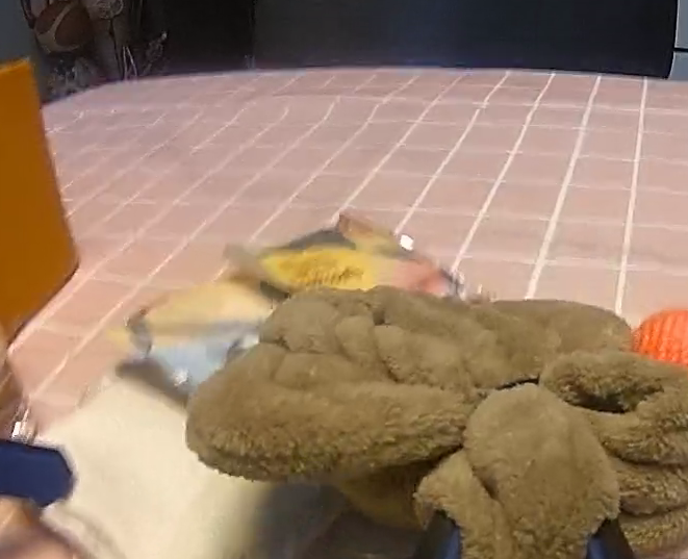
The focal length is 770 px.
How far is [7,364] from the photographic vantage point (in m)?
0.272

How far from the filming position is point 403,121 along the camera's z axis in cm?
55.3

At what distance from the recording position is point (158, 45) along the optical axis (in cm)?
297.4

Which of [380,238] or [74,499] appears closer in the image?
[74,499]

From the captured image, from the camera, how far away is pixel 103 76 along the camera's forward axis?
2.861 metres

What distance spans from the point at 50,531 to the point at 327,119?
1.310 ft

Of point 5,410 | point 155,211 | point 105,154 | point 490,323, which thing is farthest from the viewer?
point 105,154

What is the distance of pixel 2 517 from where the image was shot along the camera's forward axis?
0.257 m

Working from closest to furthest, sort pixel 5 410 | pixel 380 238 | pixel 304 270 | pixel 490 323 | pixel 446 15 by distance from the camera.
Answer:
pixel 490 323
pixel 5 410
pixel 304 270
pixel 380 238
pixel 446 15

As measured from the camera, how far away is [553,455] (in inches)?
5.01

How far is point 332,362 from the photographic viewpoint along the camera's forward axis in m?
0.168

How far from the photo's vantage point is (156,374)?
276 mm

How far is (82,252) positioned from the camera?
44.2 centimetres

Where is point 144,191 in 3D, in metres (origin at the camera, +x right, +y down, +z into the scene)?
(-0.136, -0.060, 0.511)

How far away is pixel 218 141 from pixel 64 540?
1.248 feet

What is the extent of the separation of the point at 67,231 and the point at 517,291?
0.243 metres

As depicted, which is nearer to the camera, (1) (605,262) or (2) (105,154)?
(1) (605,262)

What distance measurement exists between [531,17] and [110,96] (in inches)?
16.61

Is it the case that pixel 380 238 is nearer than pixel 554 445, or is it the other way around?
pixel 554 445

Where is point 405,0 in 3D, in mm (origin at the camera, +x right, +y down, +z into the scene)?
(49, -267, 712)

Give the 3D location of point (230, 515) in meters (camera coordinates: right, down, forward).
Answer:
(-0.035, 0.067, 0.218)

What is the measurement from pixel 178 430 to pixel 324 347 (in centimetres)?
10.3

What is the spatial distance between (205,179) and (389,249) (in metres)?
0.214
